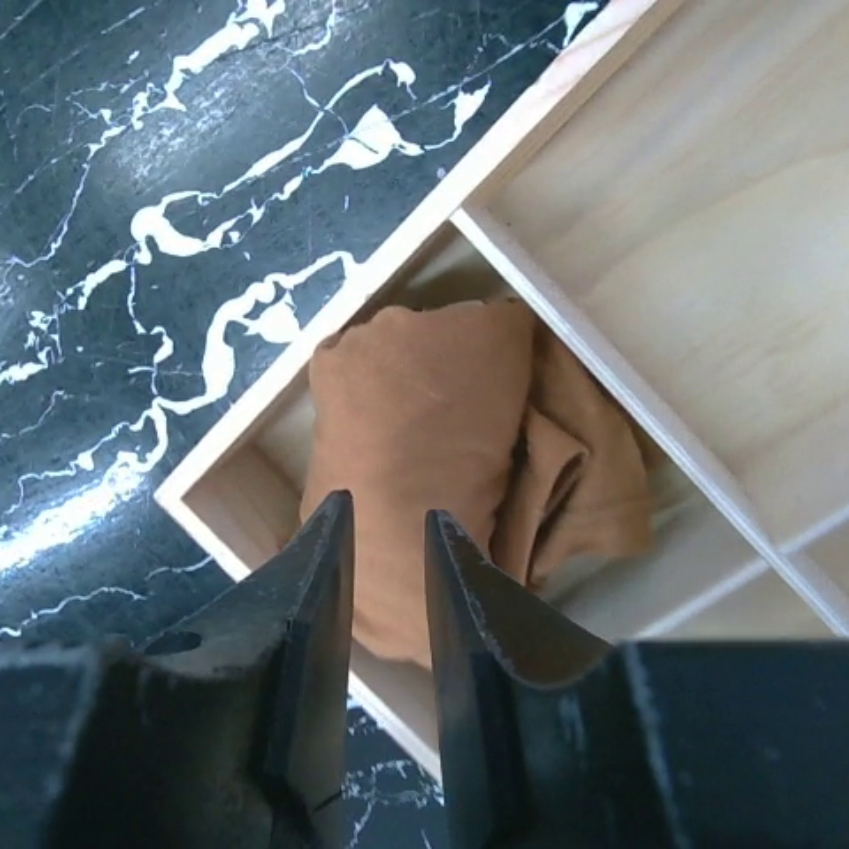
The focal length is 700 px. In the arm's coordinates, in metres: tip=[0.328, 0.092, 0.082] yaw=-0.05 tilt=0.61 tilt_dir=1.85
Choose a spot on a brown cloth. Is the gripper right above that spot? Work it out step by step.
Brown cloth: pixel (457, 407)
Where the gripper would land: (408, 478)
Error right in the image ~ 0.011 m
Error up in the image ~ 0.018 m
Image right, in the arm's axes = (cos(yaw), sin(yaw)) = (cos(-0.05), sin(-0.05)) = (0.999, -0.050)
Image up, in the arm's axes = (-sin(yaw), cos(yaw)) = (0.050, 0.999)
Move = error right * image right + error up * image up = 0.011 * (0.999, -0.050) + 0.018 * (0.050, 0.999) = (0.012, 0.017) m
New position = tip + move = (0.328, 0.092) + (0.012, 0.017) = (0.340, 0.109) m
Distance to move = sqrt(0.012**2 + 0.017**2) = 0.021 m
Lined up (within 0.02 m)? 0.021 >= 0.02, so no
